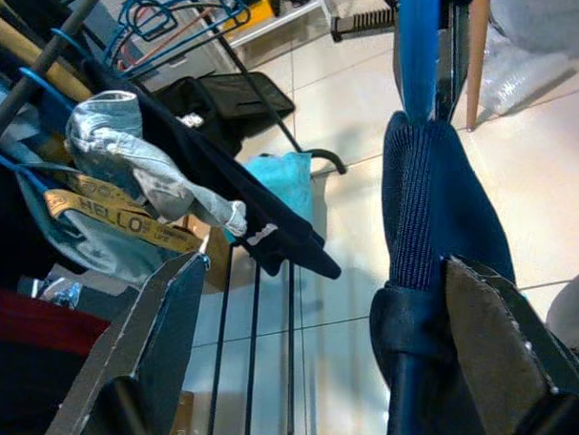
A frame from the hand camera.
- Pixel (x=167, y=188) vs pixel (x=512, y=395), which is nearer the lens?
[a] pixel (x=167, y=188)
[b] pixel (x=512, y=395)
- b
- Which object has the greater depth, pixel (x=217, y=150) or pixel (x=314, y=380)?
[a] pixel (x=314, y=380)
[b] pixel (x=217, y=150)
- a
- Which one is more distant from the lens: pixel (x=484, y=419) or pixel (x=113, y=231)?
[a] pixel (x=484, y=419)
[b] pixel (x=113, y=231)
- b
- Let me know the depth of pixel (x=341, y=169).
[a] 137.6 centimetres
[b] 248.6 centimetres
- a
